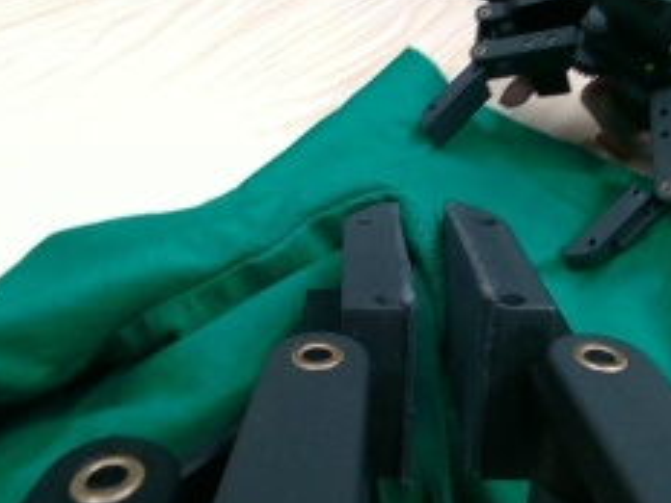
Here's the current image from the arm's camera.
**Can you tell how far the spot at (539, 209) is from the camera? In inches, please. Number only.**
11.3

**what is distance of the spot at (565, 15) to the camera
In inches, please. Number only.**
11.1

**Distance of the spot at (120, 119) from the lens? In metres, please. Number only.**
0.287

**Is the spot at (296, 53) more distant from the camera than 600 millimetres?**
no

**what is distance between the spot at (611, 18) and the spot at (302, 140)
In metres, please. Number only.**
0.145

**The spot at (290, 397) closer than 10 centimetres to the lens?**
yes

